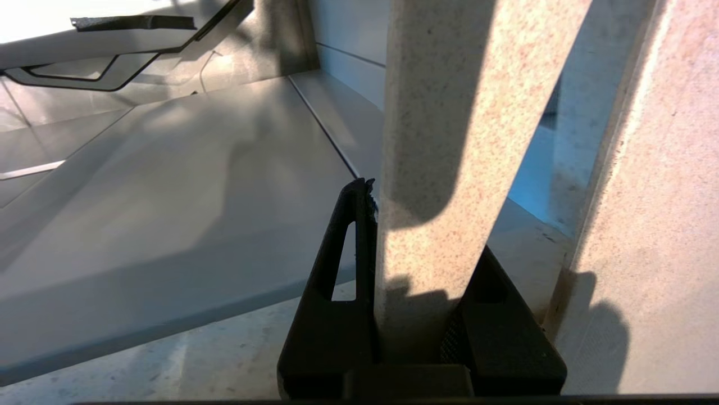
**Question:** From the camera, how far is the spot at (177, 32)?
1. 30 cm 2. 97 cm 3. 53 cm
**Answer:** 3

